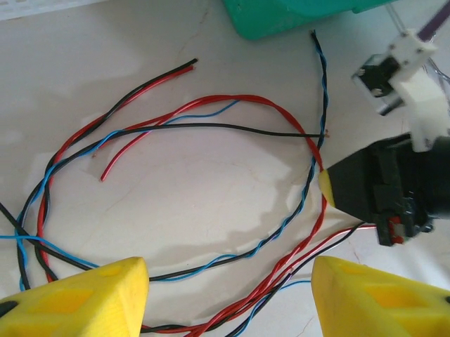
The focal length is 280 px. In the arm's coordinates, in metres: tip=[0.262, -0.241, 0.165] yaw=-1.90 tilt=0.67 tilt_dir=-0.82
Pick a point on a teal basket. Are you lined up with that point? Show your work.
Teal basket: pixel (256, 19)
Where the gripper would land if lowered straight down: (169, 232)
Offset right in the picture ≈ 0.062 m
Offset up in the picture ≈ 0.172 m
Picture right, in the arm's axes = (cos(yaw), sin(yaw)) = (cos(-1.90), sin(-1.90)) = (-0.323, -0.946)
Picture up, in the arm's axes = (-sin(yaw), cos(yaw)) = (0.946, -0.323)
Move = offset right × picture right + offset up × picture up = 0.062 × (-0.323, -0.946) + 0.172 × (0.946, -0.323) = (0.143, -0.114) m
New position = tip + move = (0.262, -0.241) + (0.143, -0.114) = (0.405, -0.355) m
Distance to move = √(0.143² + (-0.114)²) = 0.183 m
Lined up (within 0.02 m)? 0.183 ≥ 0.02, so no
